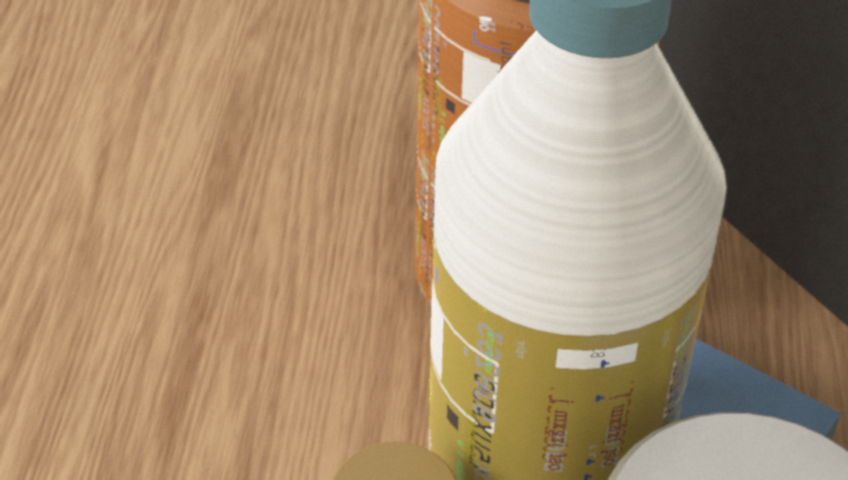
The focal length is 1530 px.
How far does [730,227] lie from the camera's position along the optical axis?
0.55m

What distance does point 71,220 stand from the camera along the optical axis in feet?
1.79

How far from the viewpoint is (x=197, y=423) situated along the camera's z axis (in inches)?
18.94

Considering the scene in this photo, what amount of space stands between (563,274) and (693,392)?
0.475ft

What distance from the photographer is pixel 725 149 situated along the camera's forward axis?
532 millimetres

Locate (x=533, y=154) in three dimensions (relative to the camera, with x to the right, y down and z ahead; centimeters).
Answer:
(2.4, -1.9, 33.6)

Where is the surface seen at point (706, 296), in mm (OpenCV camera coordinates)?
(96, 19, 522)

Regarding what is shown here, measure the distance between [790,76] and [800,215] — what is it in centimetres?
5.1

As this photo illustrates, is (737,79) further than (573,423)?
Yes

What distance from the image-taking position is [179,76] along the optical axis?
0.60m

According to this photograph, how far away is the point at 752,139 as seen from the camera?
0.52 meters

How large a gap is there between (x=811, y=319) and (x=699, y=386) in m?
0.07

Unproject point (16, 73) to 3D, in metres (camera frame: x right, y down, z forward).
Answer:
(-0.160, -0.065, 0.602)

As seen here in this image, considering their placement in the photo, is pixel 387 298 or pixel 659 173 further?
pixel 387 298

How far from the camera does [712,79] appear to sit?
52.3cm

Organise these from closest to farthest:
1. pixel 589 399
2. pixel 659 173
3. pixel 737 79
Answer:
pixel 659 173 < pixel 589 399 < pixel 737 79

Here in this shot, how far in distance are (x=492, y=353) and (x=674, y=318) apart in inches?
1.73

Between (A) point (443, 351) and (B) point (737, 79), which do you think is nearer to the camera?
(A) point (443, 351)

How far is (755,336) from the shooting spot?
0.51 meters

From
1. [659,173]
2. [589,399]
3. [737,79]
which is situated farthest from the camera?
[737,79]

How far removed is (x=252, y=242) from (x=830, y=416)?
204 mm

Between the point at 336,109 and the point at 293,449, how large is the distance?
0.16 meters

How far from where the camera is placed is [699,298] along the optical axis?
370 mm
